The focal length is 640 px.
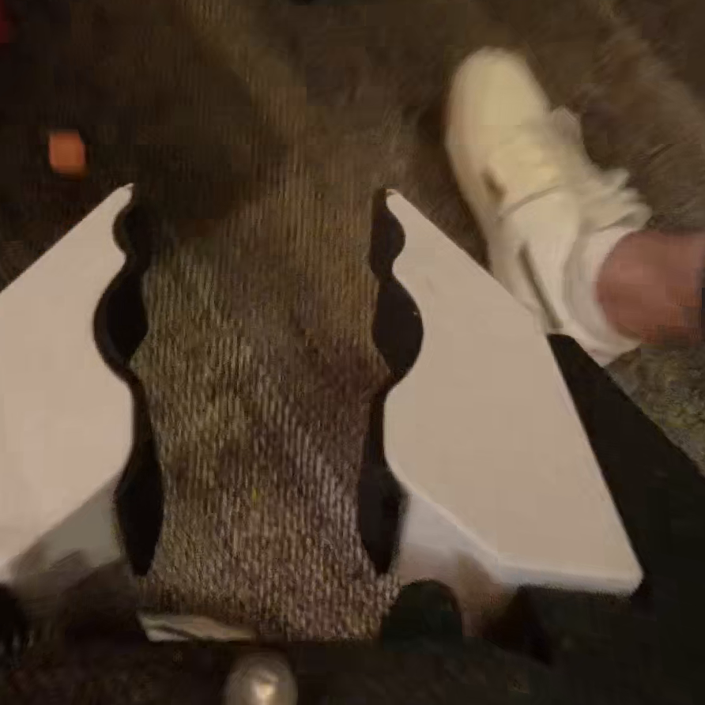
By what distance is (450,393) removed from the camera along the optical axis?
87mm

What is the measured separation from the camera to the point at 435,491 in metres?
0.075

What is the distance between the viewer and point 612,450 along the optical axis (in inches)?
3.24

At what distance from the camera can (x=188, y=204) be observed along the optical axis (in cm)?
56.9

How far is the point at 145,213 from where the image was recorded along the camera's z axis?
562 millimetres

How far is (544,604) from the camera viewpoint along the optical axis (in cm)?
6.8

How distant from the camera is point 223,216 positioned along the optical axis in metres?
0.574

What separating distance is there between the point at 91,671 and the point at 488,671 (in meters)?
0.032

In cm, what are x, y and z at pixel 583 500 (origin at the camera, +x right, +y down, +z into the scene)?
(2.4, 1.5, 7.7)

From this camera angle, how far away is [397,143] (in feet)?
1.978

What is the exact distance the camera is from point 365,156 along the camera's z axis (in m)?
0.598

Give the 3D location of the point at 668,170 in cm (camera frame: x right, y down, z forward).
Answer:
(30.1, -18.5, 64.2)

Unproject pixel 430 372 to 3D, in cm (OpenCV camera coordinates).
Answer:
(1.0, 0.2, 9.0)
